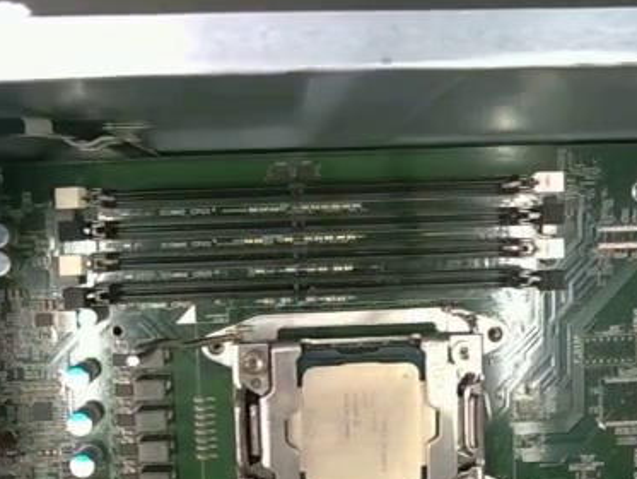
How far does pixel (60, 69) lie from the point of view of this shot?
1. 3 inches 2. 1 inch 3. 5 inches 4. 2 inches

1

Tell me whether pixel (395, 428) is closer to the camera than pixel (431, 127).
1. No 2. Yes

1

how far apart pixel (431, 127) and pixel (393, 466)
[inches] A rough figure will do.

4 inches.

